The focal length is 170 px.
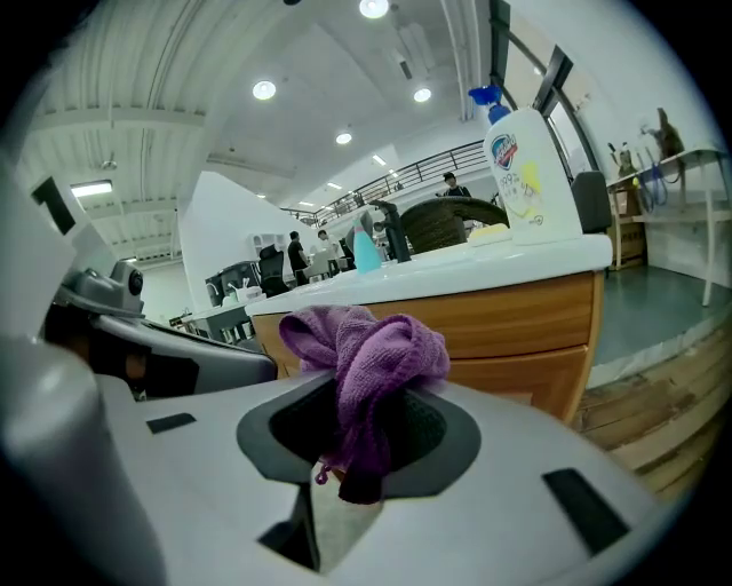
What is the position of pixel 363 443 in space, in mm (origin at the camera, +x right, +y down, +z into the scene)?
(0, 91, 81)

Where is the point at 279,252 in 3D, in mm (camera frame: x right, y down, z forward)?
(-1216, -522, 2362)

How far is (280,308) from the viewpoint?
0.294 meters

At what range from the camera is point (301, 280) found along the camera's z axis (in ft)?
6.683

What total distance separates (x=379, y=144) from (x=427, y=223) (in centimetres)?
619.3

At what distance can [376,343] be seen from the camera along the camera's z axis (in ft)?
0.287

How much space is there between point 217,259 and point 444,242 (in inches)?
139.81

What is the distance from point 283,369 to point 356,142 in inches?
254.73

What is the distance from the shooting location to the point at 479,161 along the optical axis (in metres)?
4.004

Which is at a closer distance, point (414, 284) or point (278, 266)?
point (414, 284)

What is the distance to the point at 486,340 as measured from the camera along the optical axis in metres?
0.142

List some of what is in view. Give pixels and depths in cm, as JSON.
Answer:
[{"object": "cloth", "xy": [364, 364], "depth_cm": 8.2}]

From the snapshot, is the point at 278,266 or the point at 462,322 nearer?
the point at 462,322

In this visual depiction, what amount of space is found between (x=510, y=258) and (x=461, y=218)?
58.4cm

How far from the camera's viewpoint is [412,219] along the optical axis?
698mm

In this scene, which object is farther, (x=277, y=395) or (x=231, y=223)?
(x=231, y=223)

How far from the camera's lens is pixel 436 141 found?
4.355 metres

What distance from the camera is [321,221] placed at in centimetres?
654.7
